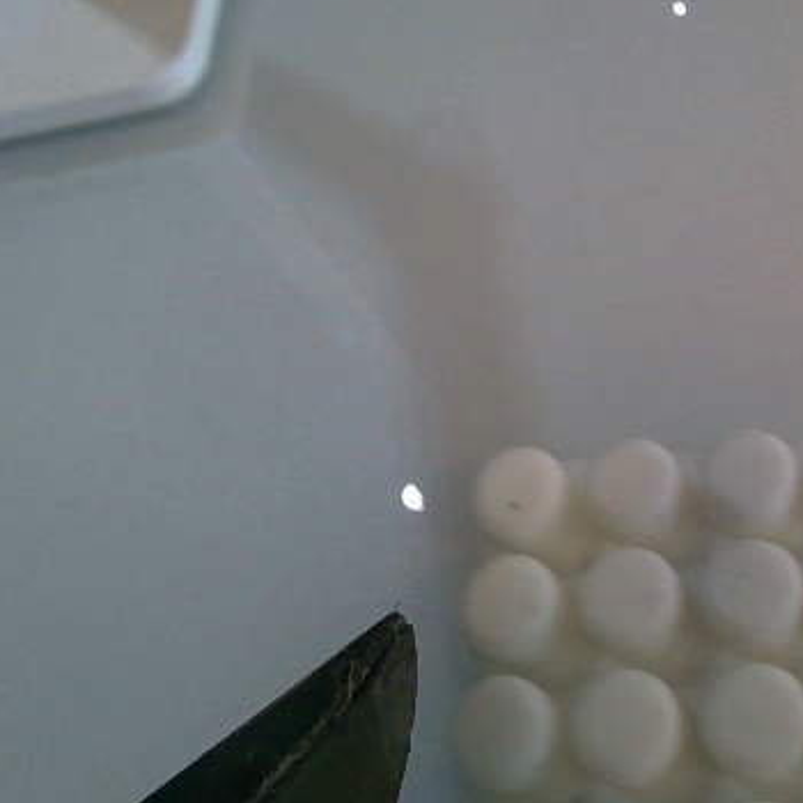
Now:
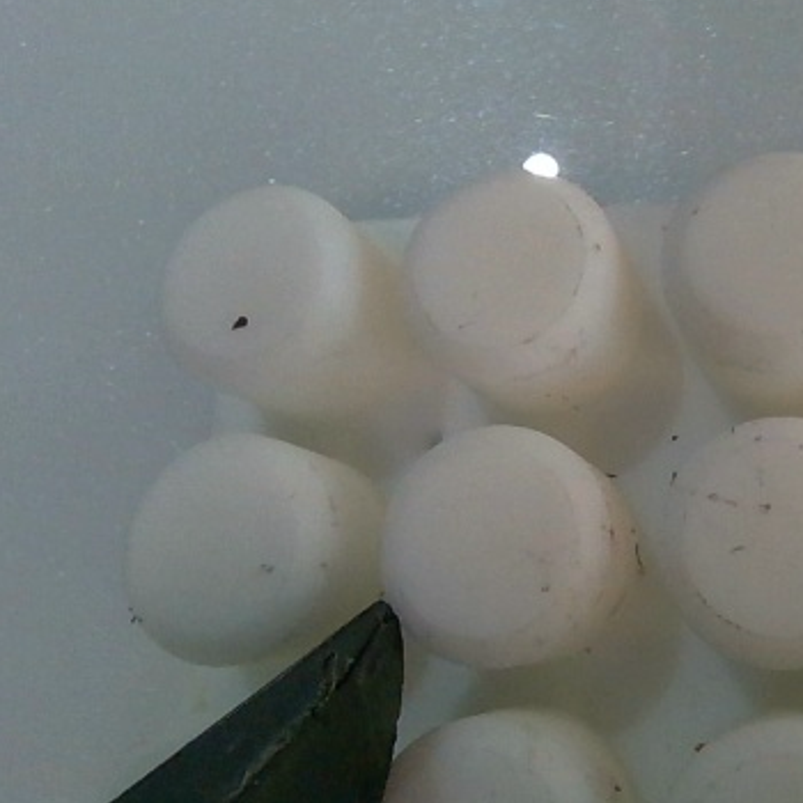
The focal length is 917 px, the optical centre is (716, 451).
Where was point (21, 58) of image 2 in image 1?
out of view
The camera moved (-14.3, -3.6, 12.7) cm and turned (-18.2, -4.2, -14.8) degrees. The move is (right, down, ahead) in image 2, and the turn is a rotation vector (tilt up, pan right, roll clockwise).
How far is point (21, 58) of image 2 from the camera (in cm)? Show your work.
In image 1: out of view, so can't triangulate
Estimated depth ≈ 15.0 cm
